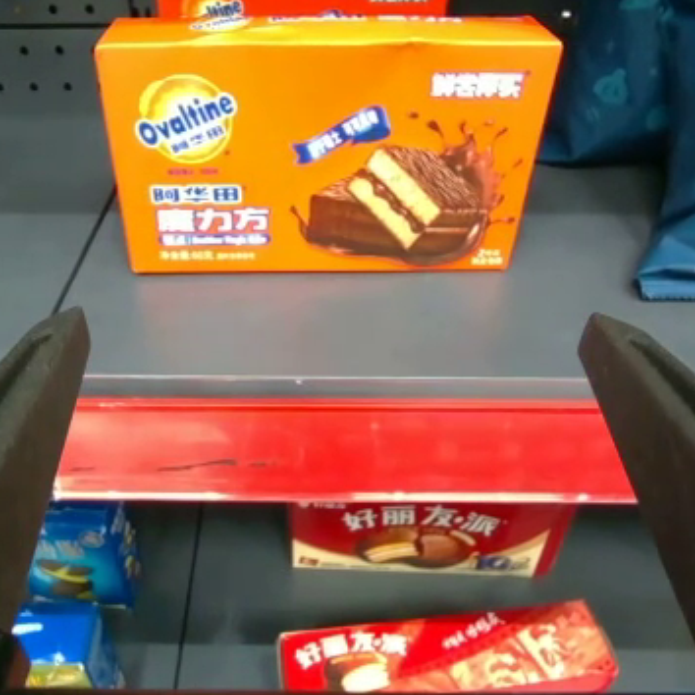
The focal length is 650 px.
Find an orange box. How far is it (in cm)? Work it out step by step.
Pixel: (326, 144)
Endpoints: (111, 146), (539, 141)
Size in the image = sqrt((539 - 111)^2 + (146 - 141)^2) = 428 px
Real size ≈ 18.1 cm
Distance from the camera = focal length * real size / size in the image = 650 * 18.1 / 428 = 27.5 cm
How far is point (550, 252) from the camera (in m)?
0.323
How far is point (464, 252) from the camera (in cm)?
30.7
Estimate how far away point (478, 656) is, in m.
0.465
